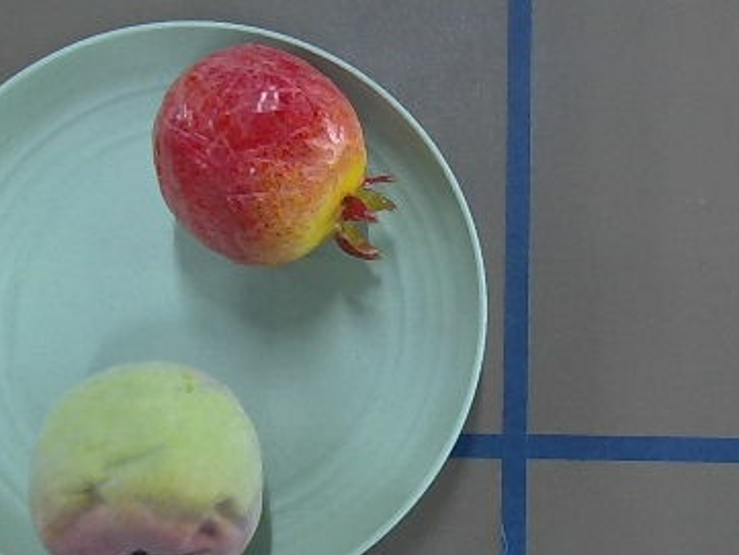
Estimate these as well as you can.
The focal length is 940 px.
Q1. From where this photo was taken, how far away is point <547, 293>? Give it in m.
A1. 0.393 metres.

Q2. Point <44, 261> — depth? Give it in m.
A2. 0.393 metres.

Q3. How far is point <44, 261> away from point <154, 218>? Give it in m.
A3. 0.047 metres.

Q4. what depth is point <97, 355> at
Give it in m.
A4. 0.388 metres.

